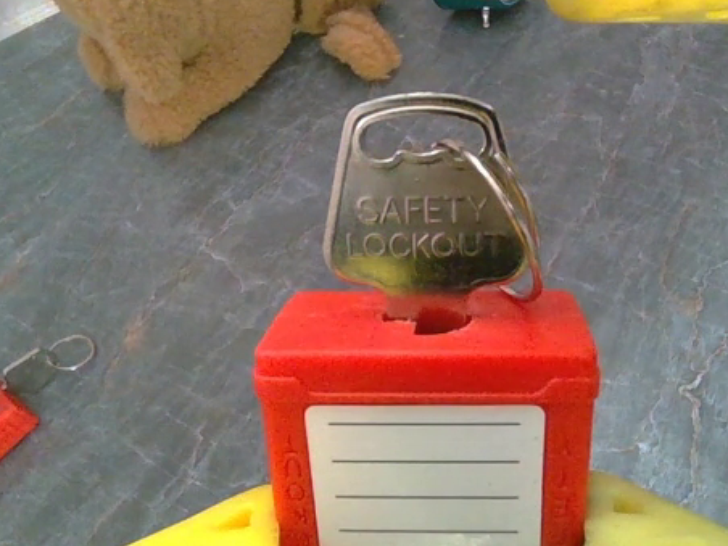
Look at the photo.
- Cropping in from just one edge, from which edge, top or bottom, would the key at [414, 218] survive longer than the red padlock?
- bottom
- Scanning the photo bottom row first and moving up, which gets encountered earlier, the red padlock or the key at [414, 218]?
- the red padlock
